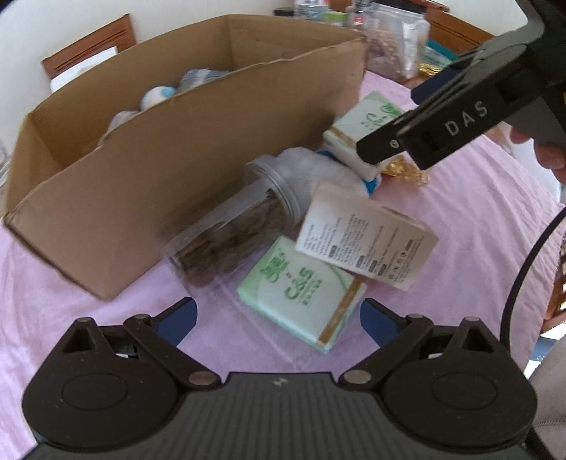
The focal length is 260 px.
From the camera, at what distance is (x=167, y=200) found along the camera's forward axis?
14.4 cm

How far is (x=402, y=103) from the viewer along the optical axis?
0.954 feet

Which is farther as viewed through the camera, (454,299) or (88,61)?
(88,61)

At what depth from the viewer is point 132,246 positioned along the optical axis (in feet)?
0.480

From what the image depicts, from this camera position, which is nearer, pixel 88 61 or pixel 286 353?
pixel 286 353

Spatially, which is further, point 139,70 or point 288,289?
point 139,70

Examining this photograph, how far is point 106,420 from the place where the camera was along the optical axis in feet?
0.124

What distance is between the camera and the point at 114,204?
11.8 centimetres

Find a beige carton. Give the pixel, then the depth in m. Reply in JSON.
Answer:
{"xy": [364, 237], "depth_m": 0.135}

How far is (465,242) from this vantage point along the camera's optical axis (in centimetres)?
17.7

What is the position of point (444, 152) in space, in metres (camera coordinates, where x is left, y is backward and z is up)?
(-0.061, -0.081, 0.032)

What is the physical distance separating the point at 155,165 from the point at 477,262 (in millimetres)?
234

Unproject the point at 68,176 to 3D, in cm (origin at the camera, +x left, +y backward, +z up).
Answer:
(9.5, -8.8, 2.8)

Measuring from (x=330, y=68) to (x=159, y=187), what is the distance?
0.477ft

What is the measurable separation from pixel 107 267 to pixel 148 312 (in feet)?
0.137

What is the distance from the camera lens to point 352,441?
0.128ft

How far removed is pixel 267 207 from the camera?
0.152 m

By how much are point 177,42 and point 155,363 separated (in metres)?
0.342
